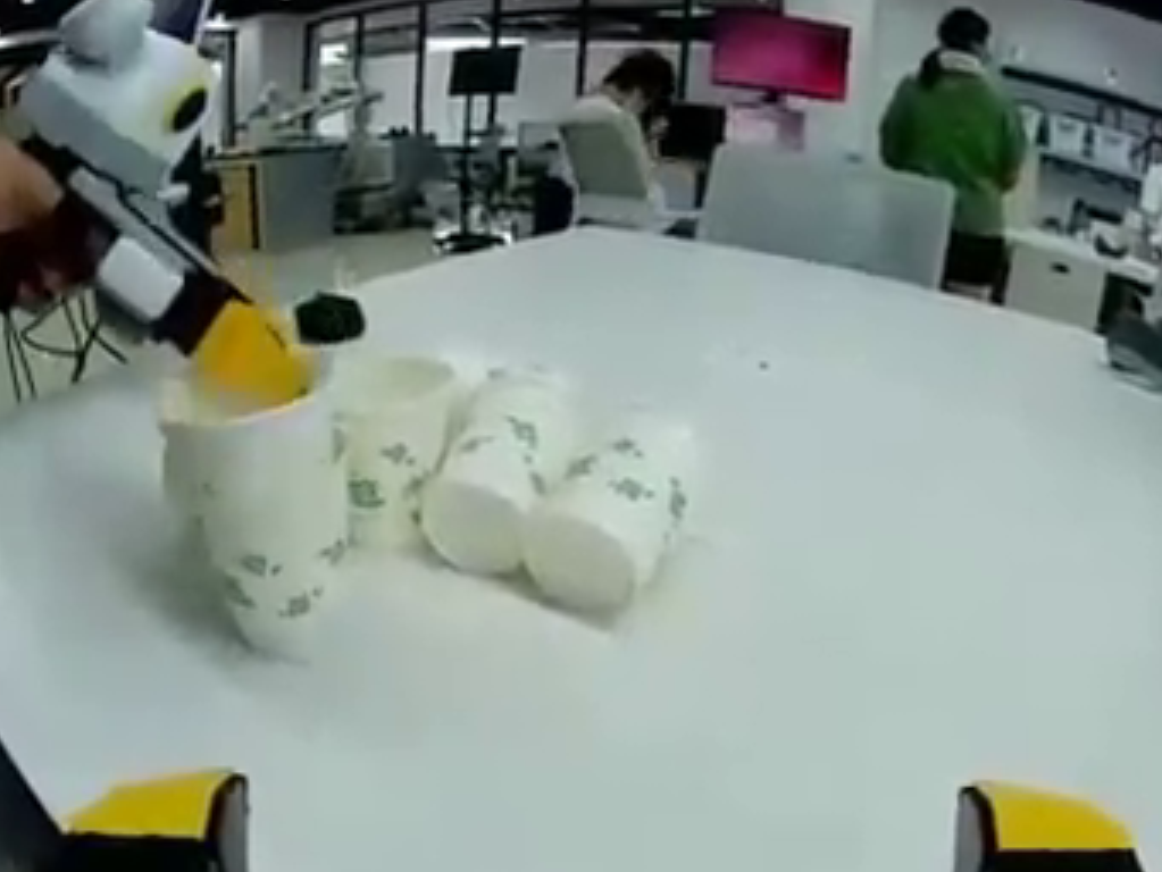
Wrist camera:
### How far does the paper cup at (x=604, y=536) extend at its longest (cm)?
10.2 centimeters.

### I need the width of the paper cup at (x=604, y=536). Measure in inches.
2.1 inches.

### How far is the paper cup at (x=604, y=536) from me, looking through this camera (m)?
0.288 meters.

